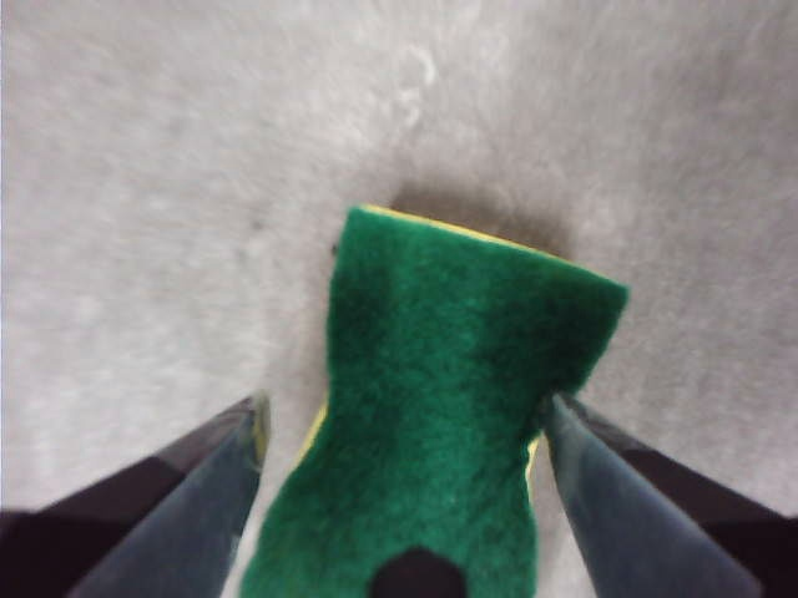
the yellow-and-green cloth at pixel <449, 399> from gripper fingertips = 1.7 cm
